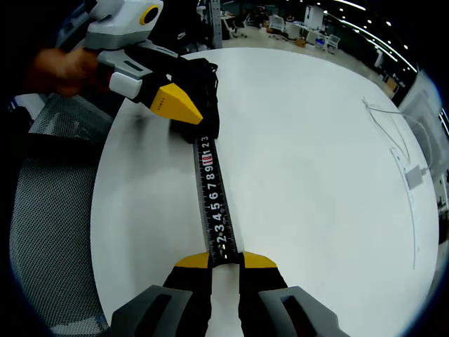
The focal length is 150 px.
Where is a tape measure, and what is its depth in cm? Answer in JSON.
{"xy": [217, 225], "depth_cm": 11.7}
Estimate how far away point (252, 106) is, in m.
0.199
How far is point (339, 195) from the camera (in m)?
0.142
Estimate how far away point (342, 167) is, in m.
0.156
